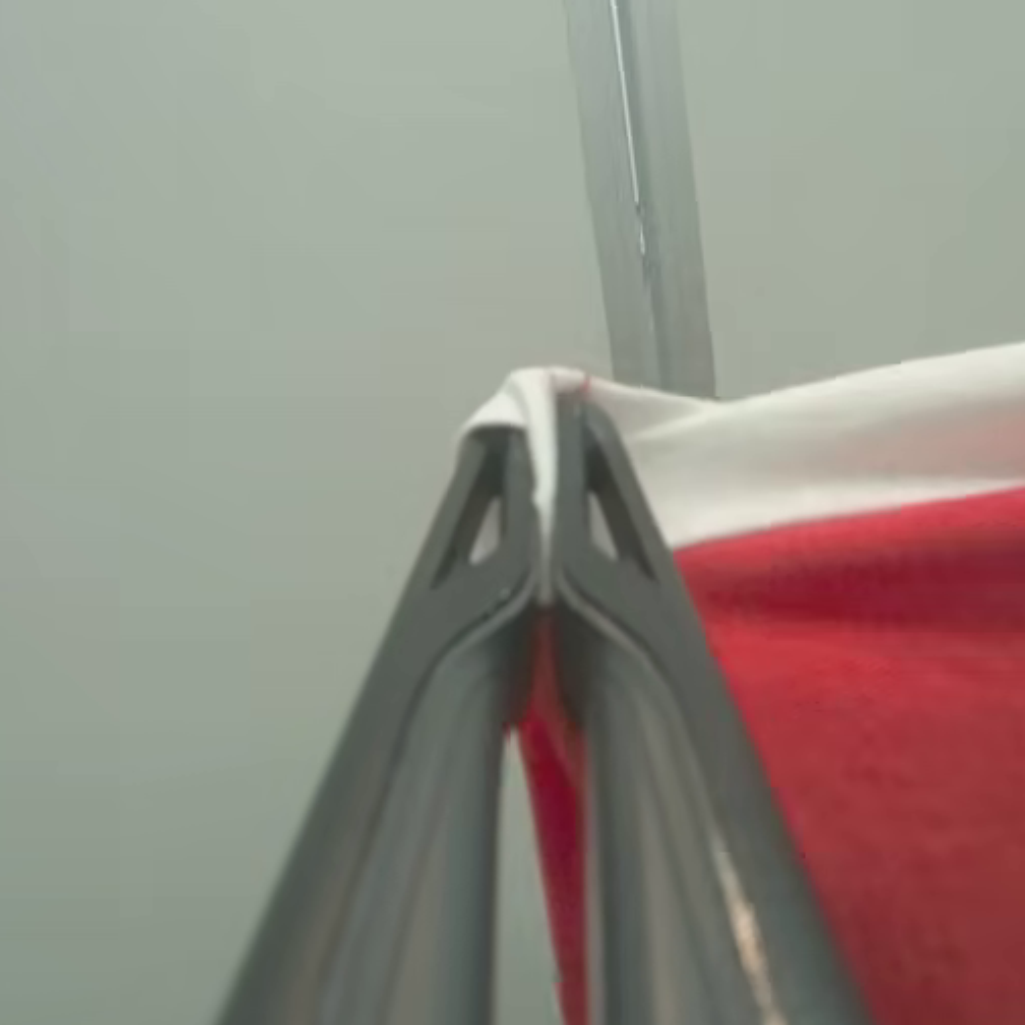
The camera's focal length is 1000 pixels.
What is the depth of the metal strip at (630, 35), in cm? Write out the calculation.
True span ≈ 6.9 cm
Edges: (570, 43), (675, 30)
Span in pixels = √((675 - 570)² + (43 - 30)²) = 106 px
Distance = focal length · true span / span in pixels = 1000 · 6.9 / 106 = 65.1 cm
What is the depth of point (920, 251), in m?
0.676
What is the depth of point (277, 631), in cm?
61.5
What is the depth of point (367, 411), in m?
0.614
